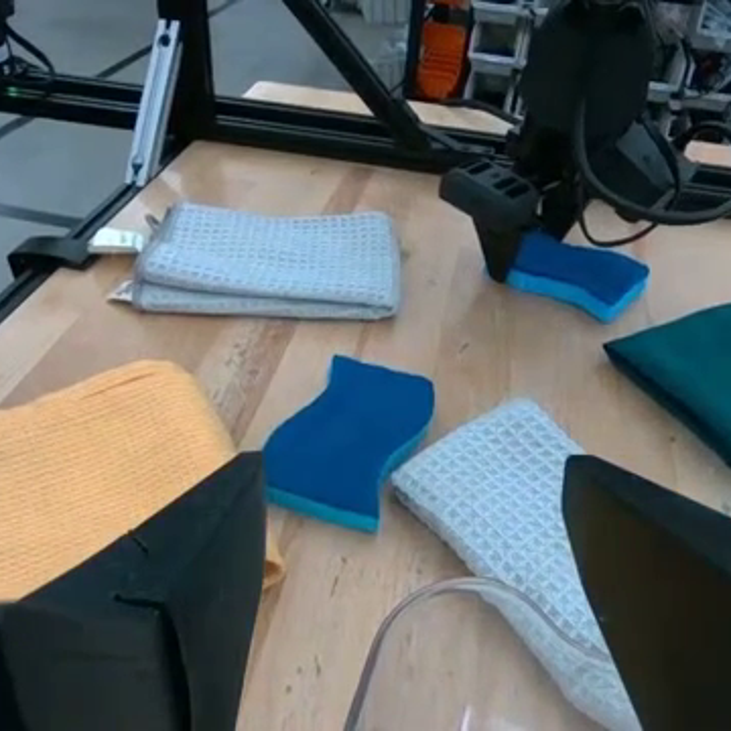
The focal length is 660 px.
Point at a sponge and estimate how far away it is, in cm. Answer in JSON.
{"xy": [585, 279], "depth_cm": 46.1}
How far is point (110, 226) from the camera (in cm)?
50.8
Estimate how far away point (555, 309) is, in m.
0.466
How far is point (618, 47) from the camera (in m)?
0.359
